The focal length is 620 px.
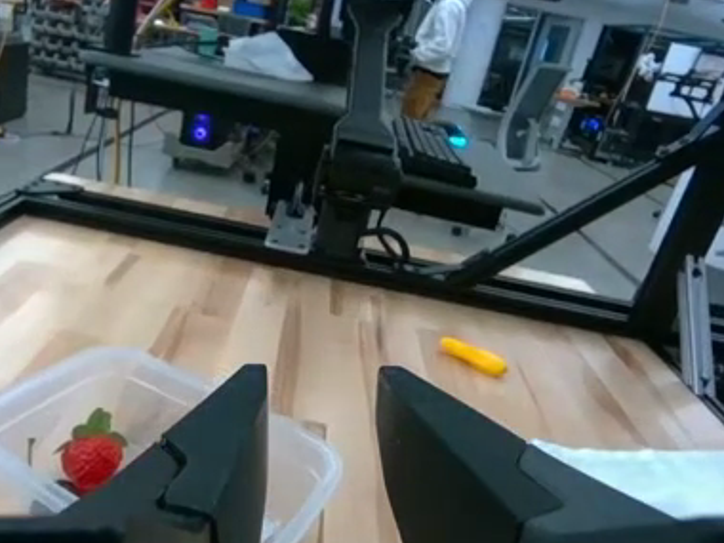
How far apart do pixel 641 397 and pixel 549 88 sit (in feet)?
10.826

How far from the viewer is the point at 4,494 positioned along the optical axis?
0.994 feet

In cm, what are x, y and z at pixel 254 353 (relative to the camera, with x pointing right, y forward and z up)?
(-9.0, 50.4, -6.8)

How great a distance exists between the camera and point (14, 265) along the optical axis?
20.86 inches

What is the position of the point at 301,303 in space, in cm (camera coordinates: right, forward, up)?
(-6.2, 61.9, -3.3)

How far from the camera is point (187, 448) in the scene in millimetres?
70

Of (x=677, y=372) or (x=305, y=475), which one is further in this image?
(x=677, y=372)

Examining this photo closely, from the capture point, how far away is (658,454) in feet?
1.722

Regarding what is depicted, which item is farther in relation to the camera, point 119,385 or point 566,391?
point 566,391

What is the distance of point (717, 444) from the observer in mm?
584

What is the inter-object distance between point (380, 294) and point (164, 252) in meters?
0.241

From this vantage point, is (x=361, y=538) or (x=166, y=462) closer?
(x=166, y=462)

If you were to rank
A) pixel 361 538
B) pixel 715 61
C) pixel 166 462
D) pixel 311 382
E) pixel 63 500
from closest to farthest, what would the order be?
1. pixel 166 462
2. pixel 63 500
3. pixel 361 538
4. pixel 311 382
5. pixel 715 61

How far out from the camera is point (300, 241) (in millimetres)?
701

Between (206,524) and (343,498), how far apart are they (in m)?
0.351

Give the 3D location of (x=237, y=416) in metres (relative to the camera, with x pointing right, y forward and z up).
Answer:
(-0.017, 0.081, -0.019)

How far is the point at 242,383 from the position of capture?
0.308ft

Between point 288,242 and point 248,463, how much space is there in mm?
624

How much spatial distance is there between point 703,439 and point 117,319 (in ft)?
1.720

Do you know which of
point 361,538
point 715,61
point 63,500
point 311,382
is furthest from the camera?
point 715,61

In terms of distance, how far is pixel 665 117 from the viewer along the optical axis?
4.367 metres

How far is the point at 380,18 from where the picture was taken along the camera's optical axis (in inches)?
20.67

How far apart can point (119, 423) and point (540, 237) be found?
49.6 centimetres
